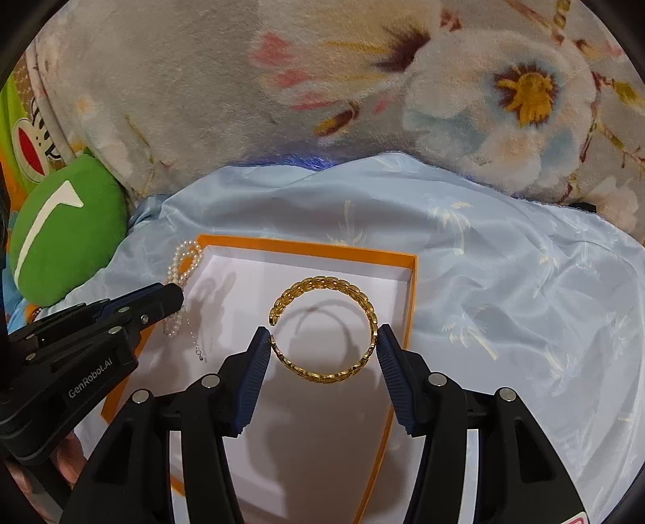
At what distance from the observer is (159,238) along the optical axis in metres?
0.283

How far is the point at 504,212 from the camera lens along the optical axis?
0.164 metres

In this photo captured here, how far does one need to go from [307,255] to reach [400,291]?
0.258ft

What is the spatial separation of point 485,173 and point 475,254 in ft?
0.373

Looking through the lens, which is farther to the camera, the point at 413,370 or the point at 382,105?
the point at 382,105

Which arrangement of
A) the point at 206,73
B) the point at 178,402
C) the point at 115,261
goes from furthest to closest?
1. the point at 115,261
2. the point at 206,73
3. the point at 178,402

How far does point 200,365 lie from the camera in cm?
17.4

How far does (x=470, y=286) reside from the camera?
169 millimetres

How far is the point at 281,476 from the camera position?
0.116 m

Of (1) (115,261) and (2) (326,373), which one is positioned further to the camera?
(1) (115,261)

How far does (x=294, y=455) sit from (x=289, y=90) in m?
0.300

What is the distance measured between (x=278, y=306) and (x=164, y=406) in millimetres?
84

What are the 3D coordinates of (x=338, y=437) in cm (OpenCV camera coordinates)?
(0.9, 10.2, 13.0)

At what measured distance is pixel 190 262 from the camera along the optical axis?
0.221 m

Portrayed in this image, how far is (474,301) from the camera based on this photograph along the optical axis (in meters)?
0.166

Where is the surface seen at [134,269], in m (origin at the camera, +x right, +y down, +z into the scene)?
(-0.249, -0.002, 0.260)

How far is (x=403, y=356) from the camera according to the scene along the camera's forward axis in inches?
3.56
